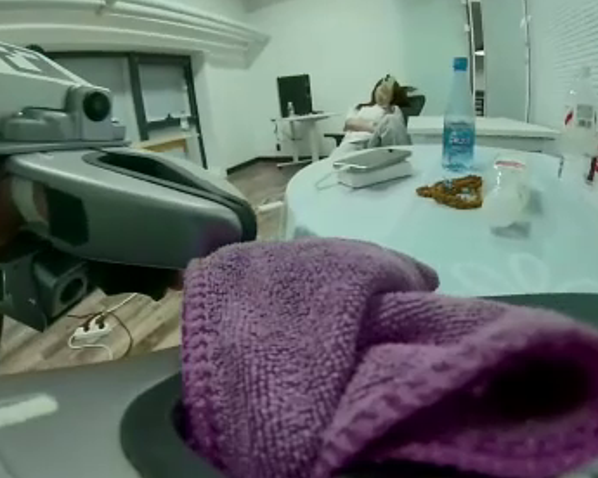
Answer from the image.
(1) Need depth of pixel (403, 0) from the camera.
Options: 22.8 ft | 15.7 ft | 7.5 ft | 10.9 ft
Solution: 7.5 ft
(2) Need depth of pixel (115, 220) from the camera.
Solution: 0.3 ft.
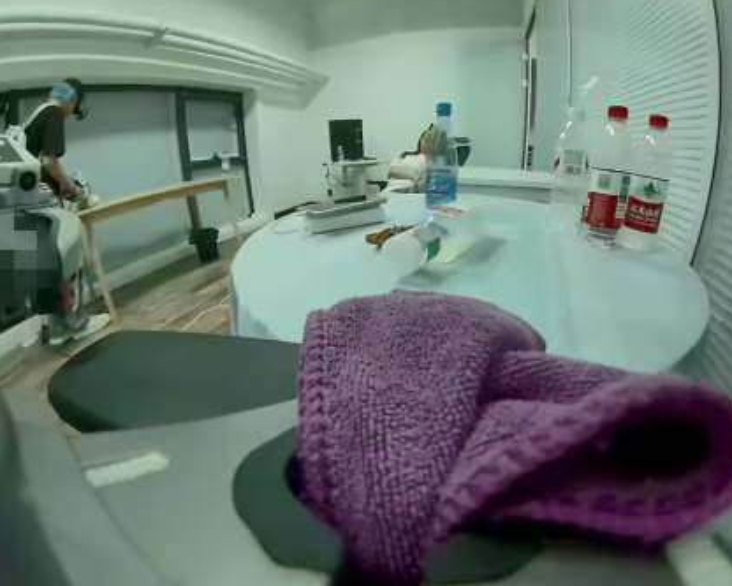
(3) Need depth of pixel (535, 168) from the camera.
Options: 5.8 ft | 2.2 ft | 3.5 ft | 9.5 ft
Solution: 5.8 ft
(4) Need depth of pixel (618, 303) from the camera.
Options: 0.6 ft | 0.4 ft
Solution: 0.6 ft
